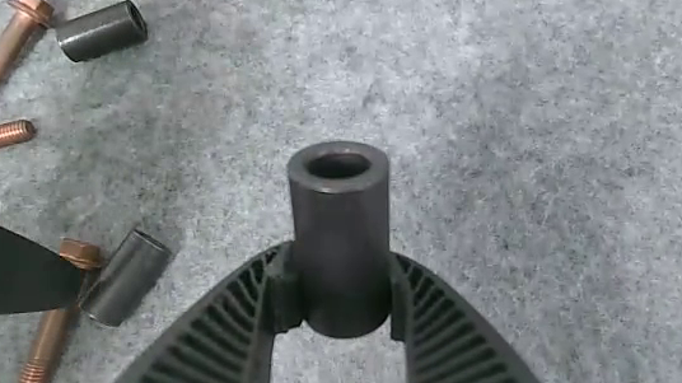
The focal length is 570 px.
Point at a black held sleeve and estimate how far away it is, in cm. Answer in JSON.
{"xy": [337, 209], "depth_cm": 10.5}
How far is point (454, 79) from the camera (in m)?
0.245
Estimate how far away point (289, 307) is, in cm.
11.5
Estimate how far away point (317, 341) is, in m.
0.217
